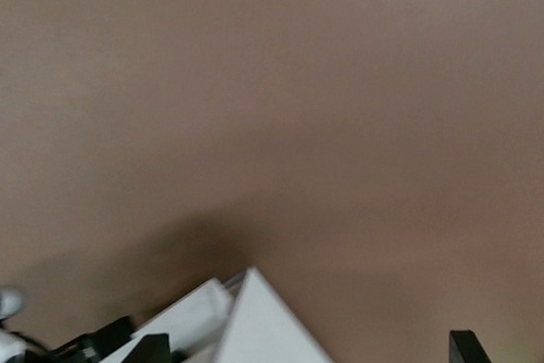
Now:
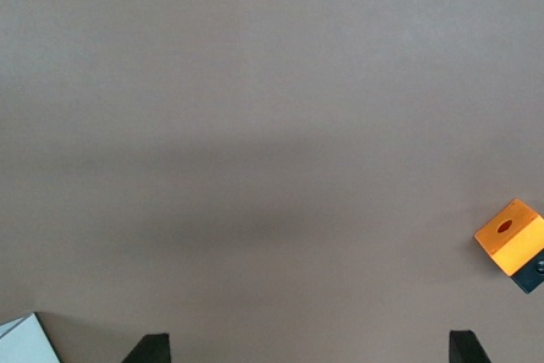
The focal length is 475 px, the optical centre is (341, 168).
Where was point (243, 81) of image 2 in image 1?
out of view
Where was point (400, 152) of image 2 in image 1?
out of view
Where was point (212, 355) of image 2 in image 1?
[431, 268]
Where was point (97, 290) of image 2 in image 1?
[306, 230]
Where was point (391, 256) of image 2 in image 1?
out of view
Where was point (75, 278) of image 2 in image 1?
[282, 223]
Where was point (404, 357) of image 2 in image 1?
out of view
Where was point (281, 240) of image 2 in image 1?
[485, 133]
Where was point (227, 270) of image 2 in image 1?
[435, 178]
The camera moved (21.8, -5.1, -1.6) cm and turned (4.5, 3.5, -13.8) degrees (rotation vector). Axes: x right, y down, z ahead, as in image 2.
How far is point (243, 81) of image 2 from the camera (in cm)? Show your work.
In image 1: out of view, so can't triangulate
Depth by eye ≈ 56.7 cm
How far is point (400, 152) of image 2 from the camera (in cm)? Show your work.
In image 1: out of view, so can't triangulate
Depth by eye ≈ 58.3 cm
